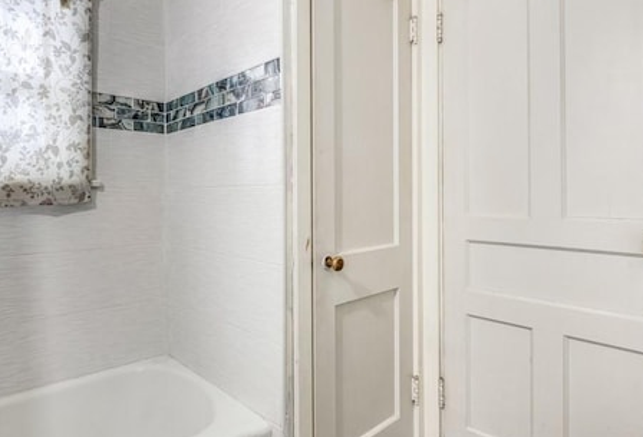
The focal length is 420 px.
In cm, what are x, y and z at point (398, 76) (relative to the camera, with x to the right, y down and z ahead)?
(29, -55, 166)

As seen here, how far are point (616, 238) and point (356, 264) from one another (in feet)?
2.52

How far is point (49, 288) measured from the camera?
1.49 m

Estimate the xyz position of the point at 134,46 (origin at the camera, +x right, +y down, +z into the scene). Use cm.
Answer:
(-81, -74, 171)

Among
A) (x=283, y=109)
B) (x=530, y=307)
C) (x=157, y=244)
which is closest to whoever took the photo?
(x=283, y=109)

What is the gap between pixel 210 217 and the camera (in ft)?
5.19

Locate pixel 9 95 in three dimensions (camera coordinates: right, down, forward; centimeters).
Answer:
(-107, -43, 132)

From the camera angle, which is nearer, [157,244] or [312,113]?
[312,113]

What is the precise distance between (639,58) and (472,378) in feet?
3.87

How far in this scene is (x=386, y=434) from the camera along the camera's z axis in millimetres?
1655

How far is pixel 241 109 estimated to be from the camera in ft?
4.67

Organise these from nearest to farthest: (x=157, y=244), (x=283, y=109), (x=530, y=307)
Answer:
(x=283, y=109)
(x=530, y=307)
(x=157, y=244)

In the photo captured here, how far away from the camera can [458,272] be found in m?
1.69

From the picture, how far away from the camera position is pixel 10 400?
138cm

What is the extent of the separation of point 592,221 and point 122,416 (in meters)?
1.80

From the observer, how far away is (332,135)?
1.40 metres

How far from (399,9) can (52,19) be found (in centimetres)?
131

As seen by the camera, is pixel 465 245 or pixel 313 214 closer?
pixel 313 214

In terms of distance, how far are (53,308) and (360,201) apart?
1223 mm

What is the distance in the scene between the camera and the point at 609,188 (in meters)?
1.37

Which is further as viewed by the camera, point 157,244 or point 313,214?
point 157,244

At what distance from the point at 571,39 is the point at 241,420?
1610 millimetres

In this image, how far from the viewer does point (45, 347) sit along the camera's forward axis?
1481 mm
